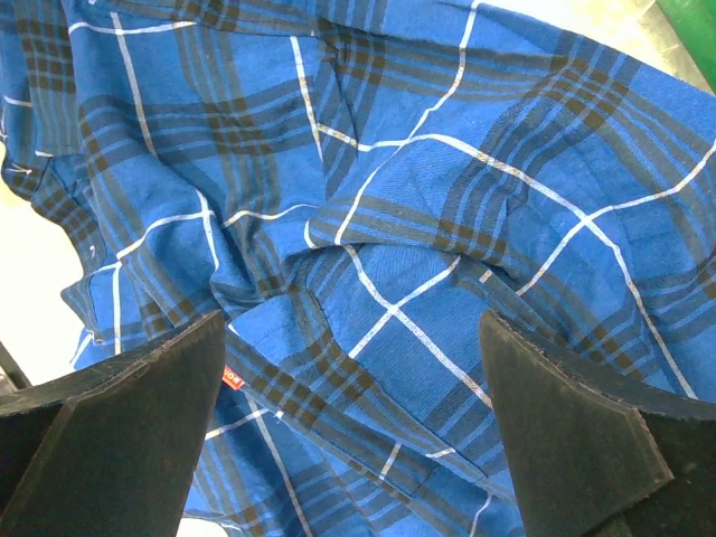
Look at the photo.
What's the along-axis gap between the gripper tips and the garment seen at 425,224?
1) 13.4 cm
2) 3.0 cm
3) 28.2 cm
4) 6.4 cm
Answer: 4)
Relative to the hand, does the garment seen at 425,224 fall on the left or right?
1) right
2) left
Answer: 1)
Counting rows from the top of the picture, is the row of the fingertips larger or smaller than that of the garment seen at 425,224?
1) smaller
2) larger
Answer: 2)
